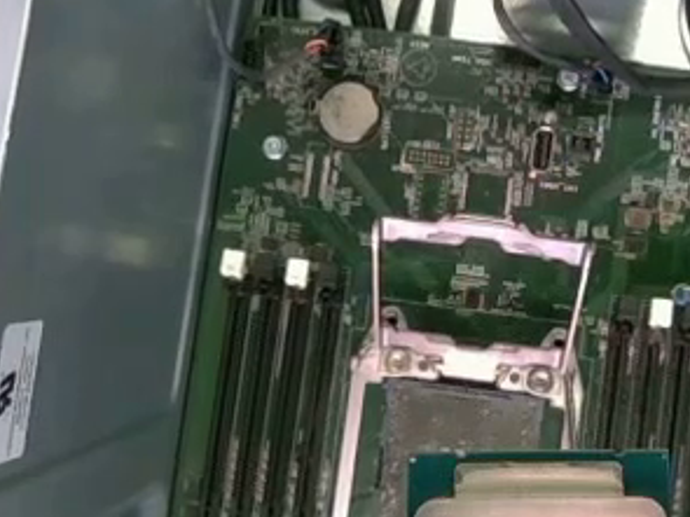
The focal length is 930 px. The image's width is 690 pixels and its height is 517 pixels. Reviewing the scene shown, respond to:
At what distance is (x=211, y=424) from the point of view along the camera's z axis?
0.313m

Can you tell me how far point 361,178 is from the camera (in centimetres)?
31.1

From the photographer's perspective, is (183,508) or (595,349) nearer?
(595,349)

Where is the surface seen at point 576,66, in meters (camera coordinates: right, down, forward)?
(0.076, -0.063, 0.294)

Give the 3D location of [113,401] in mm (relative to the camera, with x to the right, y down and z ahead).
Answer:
(-61, 38, 265)

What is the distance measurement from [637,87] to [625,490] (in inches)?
6.30

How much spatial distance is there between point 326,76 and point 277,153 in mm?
31

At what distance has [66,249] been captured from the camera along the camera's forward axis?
0.225m

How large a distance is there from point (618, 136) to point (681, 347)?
2.83 inches

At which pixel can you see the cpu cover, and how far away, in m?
(475, 274), 0.304 m

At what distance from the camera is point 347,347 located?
30.9 centimetres

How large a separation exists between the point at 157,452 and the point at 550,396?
0.409 feet

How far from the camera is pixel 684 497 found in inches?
11.35

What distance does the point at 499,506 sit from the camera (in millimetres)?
153

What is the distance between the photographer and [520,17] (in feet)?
1.040

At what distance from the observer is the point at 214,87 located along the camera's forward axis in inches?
12.12
